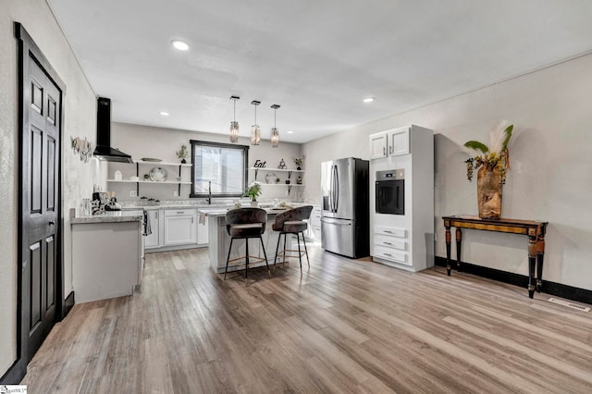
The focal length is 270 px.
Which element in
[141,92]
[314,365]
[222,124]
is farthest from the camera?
[222,124]

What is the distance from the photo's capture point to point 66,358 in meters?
1.91

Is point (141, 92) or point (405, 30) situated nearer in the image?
point (405, 30)

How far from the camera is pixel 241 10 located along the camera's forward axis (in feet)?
7.08

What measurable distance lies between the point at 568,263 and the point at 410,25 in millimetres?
3100

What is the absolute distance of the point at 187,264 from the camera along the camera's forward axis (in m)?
4.47

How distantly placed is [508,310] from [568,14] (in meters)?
2.69

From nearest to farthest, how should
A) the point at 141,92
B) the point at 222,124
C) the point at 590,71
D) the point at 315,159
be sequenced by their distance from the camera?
the point at 590,71 < the point at 141,92 < the point at 222,124 < the point at 315,159

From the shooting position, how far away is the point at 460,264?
398cm

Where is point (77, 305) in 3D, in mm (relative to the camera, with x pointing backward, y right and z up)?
(-2811, -2297, -1141)

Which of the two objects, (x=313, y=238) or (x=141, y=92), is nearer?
(x=141, y=92)

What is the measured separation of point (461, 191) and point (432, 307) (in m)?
2.03

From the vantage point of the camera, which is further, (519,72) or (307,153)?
(307,153)

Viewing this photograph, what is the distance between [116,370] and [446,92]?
4839 millimetres

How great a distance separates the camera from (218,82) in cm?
358

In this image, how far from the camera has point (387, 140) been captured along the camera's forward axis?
14.1ft

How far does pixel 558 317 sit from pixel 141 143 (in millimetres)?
7035

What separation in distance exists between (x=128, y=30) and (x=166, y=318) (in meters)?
2.68

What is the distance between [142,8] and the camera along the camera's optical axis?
213 centimetres

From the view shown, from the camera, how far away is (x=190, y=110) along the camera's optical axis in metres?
4.75

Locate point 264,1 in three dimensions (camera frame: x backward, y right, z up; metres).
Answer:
(-2.05, -0.24, 1.50)

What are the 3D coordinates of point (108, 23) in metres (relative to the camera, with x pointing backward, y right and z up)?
(-2.34, -1.64, 1.52)

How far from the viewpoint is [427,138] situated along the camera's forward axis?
4.20 metres
